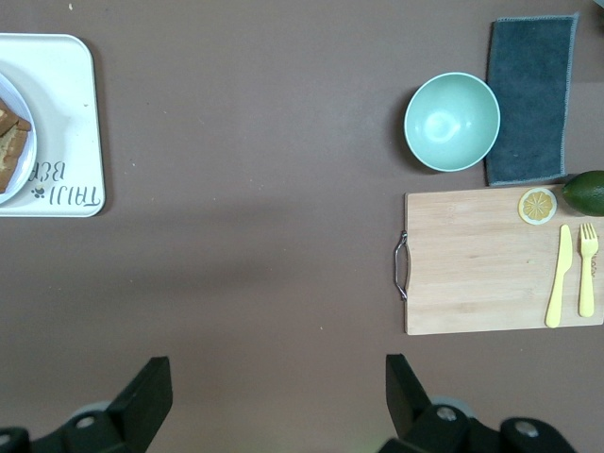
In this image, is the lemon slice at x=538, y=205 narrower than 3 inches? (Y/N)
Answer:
Y.
